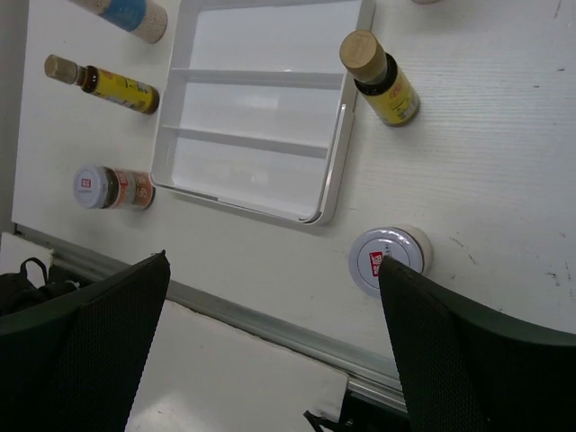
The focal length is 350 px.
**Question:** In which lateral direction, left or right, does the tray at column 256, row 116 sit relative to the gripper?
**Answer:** left

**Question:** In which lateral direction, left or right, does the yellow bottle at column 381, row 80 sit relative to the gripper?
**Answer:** right

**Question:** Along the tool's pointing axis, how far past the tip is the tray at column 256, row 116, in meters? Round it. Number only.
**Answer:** 0.32

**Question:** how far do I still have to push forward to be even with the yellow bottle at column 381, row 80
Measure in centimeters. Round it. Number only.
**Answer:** 18

